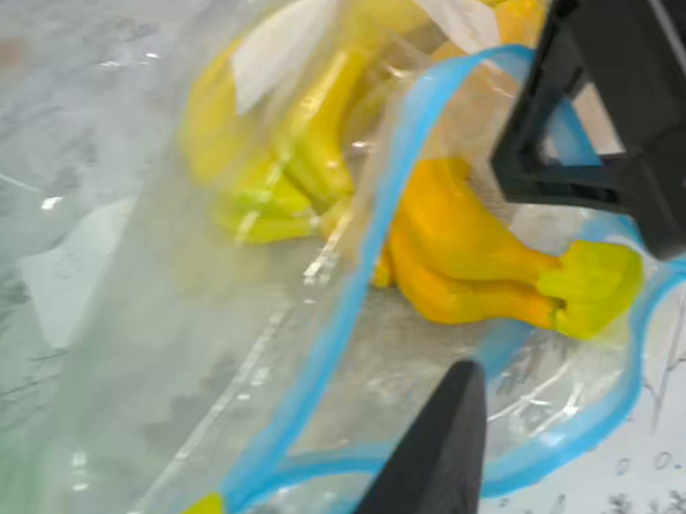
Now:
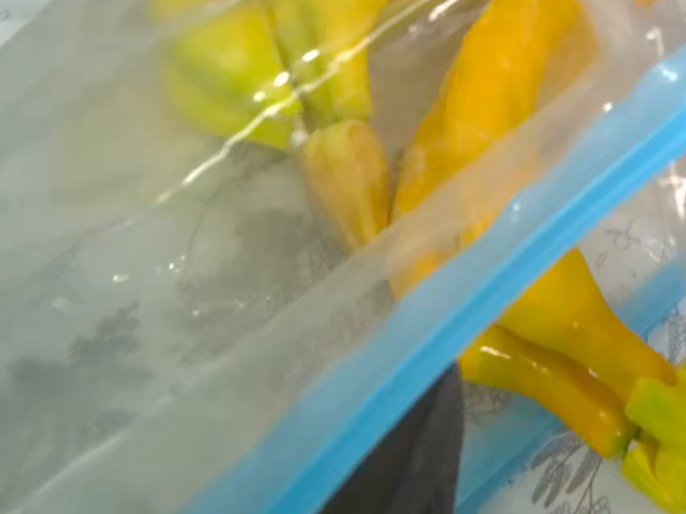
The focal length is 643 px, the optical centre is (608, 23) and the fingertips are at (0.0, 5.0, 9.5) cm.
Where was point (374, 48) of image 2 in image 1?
[346, 152]
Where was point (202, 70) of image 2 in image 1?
[245, 203]
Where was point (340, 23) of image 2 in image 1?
[318, 145]
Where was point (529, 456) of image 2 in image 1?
[515, 353]
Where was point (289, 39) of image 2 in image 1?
[291, 166]
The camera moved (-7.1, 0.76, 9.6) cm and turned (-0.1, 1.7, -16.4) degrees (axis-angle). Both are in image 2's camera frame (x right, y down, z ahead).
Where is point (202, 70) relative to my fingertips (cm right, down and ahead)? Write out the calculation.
In image 1: (245, 203)
Lens distortion: small, but non-square pixels can throw off triangulation
Depth: about 18.4 cm
Right of the camera = (x - centre x) * depth / focal length = (202 - 608) * 18.4 / 643 = -11.6 cm
Down from the camera = (y - centre y) * depth / focal length = (70 - 23) * 18.4 / 643 = 1.3 cm
Offset = (right, down, depth) - fingertips = (-11.6, 1.3, 18.4) - (0.0, 5.0, 9.5) = (-11.6, -3.7, 8.9) cm
Between the fingers? no
